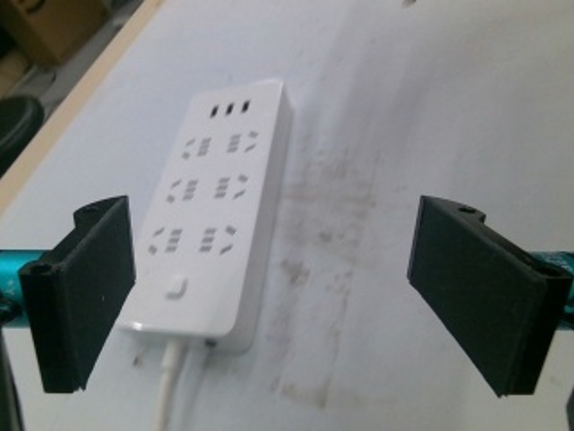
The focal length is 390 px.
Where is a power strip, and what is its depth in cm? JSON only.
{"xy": [210, 216], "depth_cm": 25.9}
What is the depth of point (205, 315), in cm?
21.7
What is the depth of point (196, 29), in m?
0.49
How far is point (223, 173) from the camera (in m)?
0.28
